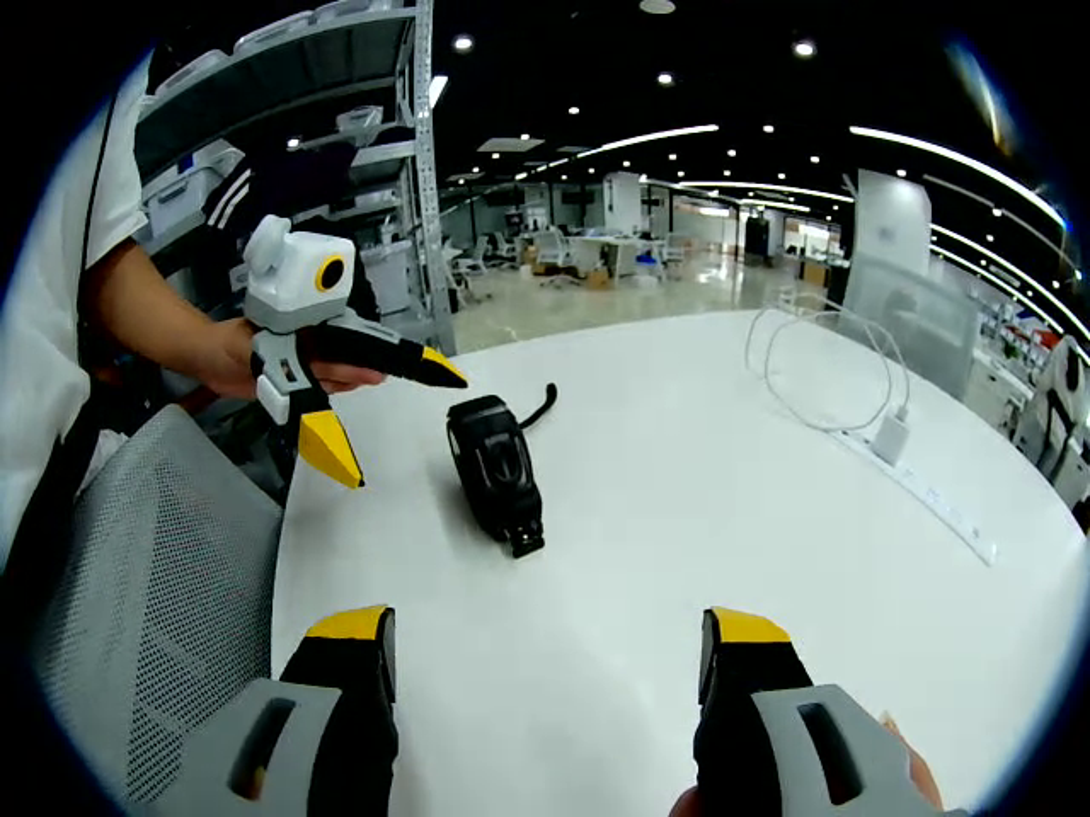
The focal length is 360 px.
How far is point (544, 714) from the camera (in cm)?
14.4
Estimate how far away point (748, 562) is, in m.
0.215
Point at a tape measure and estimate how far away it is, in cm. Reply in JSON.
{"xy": [498, 468], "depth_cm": 22.8}
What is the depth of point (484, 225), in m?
4.895
